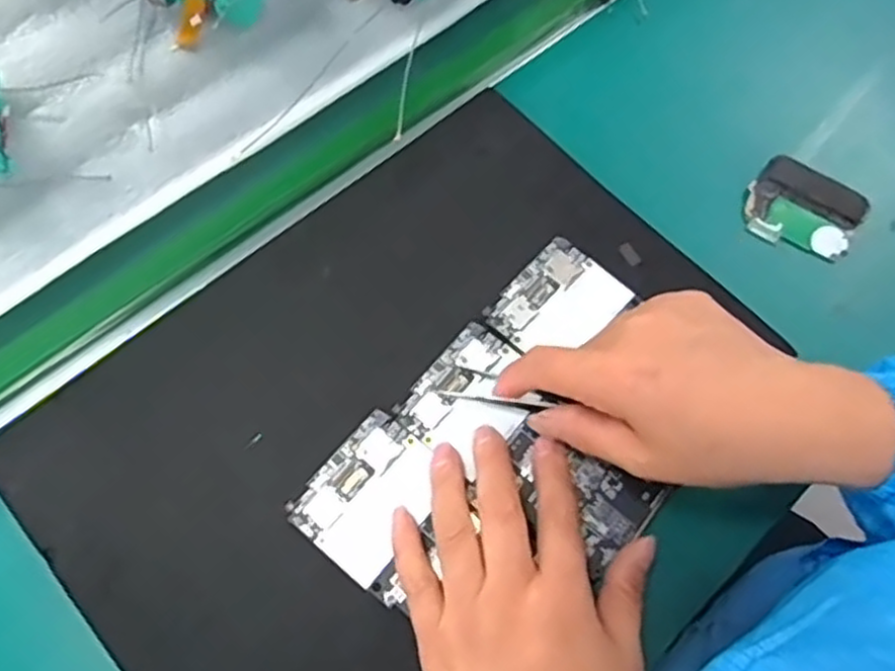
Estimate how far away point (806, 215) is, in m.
0.439
